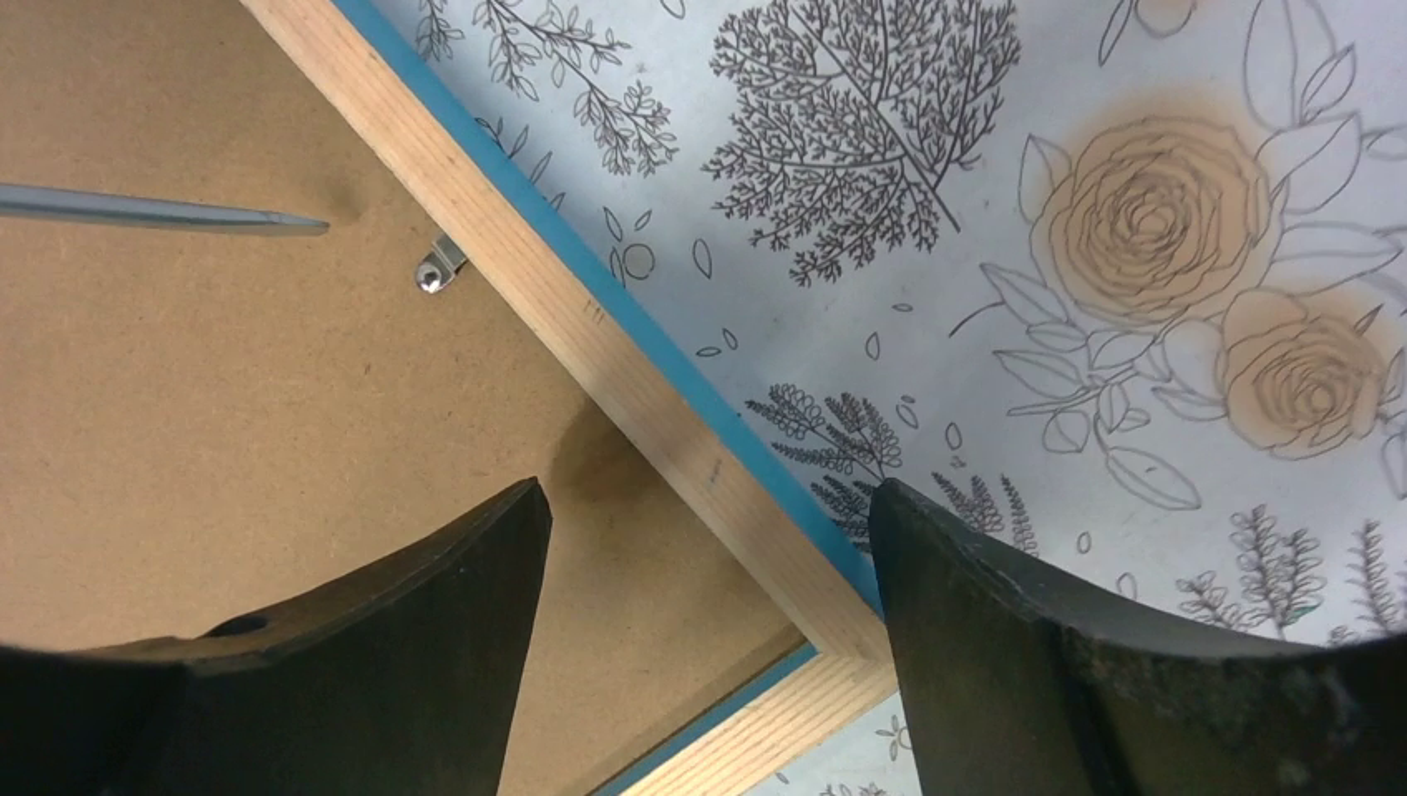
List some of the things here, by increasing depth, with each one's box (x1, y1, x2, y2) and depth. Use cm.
- grey metal rod: [0, 184, 329, 235]; 12.8 cm
- wooden picture frame: [242, 0, 896, 794]; 14.7 cm

